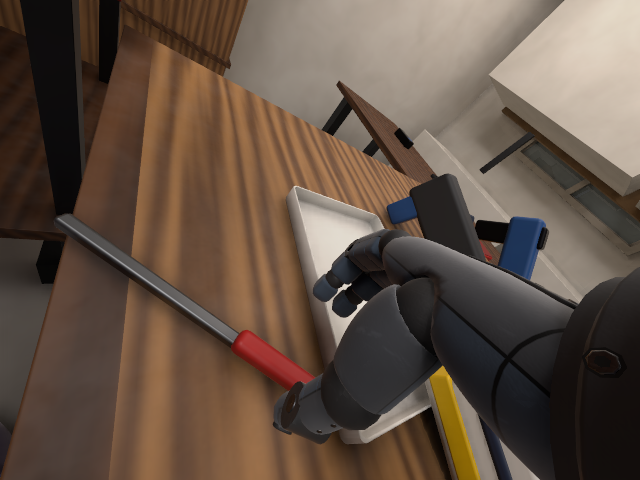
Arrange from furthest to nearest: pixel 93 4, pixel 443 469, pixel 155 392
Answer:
pixel 93 4, pixel 443 469, pixel 155 392

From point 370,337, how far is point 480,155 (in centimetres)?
339.2

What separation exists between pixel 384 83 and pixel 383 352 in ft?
9.124

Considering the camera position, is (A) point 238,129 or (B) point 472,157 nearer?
(A) point 238,129

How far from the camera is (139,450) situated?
0.428ft

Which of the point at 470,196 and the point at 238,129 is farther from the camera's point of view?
the point at 470,196

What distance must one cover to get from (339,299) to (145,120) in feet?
1.030

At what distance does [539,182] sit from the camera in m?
2.286

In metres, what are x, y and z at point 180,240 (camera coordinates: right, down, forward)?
(-0.132, 0.000, 0.216)

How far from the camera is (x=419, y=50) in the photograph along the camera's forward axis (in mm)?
2108

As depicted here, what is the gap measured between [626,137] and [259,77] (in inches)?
103.72

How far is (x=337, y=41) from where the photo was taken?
6.069ft

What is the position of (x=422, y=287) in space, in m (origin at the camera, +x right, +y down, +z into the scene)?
(0.031, 0.014, 0.068)

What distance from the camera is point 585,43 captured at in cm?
168.6

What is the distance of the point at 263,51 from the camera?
69.04 inches

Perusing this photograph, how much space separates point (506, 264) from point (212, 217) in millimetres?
742

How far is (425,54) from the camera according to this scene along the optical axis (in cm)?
215.5

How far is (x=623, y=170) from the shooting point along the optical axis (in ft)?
4.924

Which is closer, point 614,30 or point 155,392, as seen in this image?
point 155,392

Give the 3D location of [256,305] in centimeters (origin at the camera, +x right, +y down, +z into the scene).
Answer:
(-6.2, 6.4, 22.4)

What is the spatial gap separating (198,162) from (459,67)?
3130 mm

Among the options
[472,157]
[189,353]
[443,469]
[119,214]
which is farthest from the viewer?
[472,157]

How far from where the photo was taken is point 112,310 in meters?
0.158
